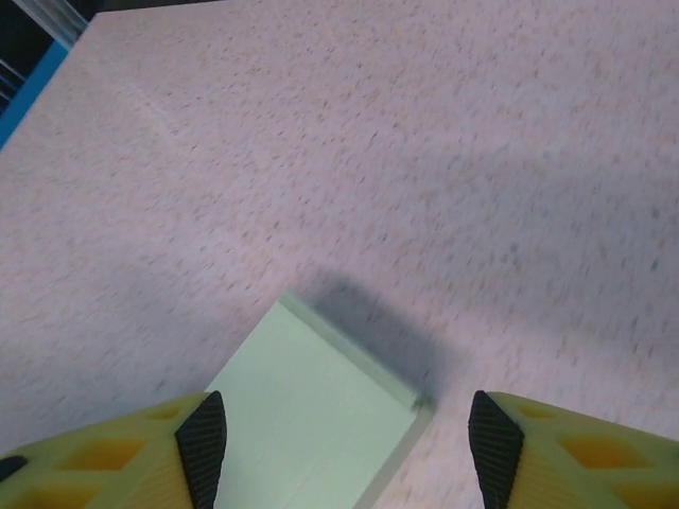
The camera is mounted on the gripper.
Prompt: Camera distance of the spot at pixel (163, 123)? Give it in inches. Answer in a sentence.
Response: The depth is 16.5 inches.

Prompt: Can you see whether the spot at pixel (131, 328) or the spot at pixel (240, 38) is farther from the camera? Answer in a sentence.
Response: It would be the spot at pixel (240, 38).

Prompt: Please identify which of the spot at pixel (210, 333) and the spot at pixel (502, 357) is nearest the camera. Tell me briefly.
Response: The spot at pixel (502, 357).

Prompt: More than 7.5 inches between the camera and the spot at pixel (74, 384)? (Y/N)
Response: Y.

